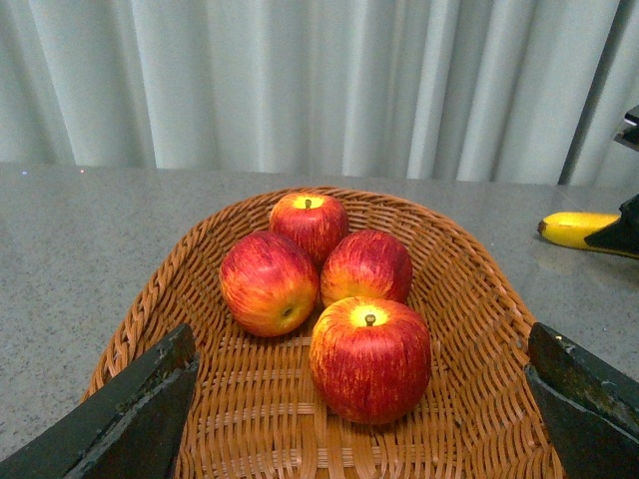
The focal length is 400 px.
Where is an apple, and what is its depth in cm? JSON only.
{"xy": [270, 281], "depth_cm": 26.2}
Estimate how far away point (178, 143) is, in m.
0.605
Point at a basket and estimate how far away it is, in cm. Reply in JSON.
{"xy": [258, 423], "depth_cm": 23.2}
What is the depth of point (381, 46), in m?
0.545
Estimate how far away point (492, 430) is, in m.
0.213
